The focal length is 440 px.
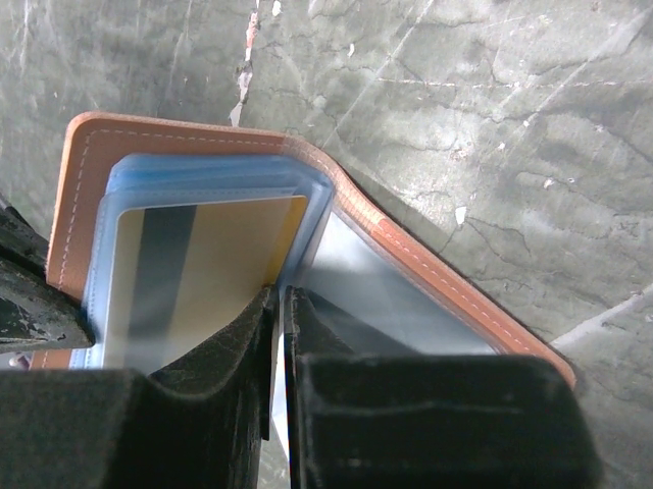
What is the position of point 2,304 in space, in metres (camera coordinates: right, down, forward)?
(-0.086, 0.016, 0.112)

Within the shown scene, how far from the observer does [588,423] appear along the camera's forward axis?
0.105 meters

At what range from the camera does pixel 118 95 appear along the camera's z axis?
19.6 centimetres

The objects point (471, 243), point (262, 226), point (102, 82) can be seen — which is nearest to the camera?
point (471, 243)

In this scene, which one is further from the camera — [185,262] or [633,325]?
[185,262]

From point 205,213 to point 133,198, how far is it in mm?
20

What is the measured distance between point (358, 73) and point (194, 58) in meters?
0.073

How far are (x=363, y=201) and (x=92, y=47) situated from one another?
163 mm

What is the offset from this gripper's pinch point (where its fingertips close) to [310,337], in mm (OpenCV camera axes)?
(11, 2, -52)

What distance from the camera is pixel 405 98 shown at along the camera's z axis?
11.3 centimetres

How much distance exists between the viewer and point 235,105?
0.151 m

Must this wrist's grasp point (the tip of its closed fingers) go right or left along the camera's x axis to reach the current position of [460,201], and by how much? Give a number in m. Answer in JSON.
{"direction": "right", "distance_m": 0.048}

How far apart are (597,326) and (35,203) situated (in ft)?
1.104

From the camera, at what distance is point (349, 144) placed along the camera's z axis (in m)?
0.127

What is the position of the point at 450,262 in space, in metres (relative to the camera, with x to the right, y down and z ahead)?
(0.032, 0.005, 0.117)

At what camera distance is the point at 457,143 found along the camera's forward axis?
10.8cm

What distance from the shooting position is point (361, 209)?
0.129 metres

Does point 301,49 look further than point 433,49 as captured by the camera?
Yes

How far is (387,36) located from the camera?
11.2cm

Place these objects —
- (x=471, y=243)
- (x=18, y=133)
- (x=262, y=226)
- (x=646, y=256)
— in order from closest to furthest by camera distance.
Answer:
(x=646, y=256) → (x=471, y=243) → (x=262, y=226) → (x=18, y=133)

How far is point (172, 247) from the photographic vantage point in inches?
4.79

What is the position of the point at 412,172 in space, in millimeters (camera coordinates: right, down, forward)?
(22, -19, 117)

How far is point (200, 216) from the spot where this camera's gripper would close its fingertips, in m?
0.043

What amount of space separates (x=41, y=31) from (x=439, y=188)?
0.241 metres

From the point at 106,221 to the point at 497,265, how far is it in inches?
3.85

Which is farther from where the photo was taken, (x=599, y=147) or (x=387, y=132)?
(x=387, y=132)

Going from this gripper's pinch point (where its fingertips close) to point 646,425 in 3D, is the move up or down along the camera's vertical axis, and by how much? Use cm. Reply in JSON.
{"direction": "down", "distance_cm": 2.1}
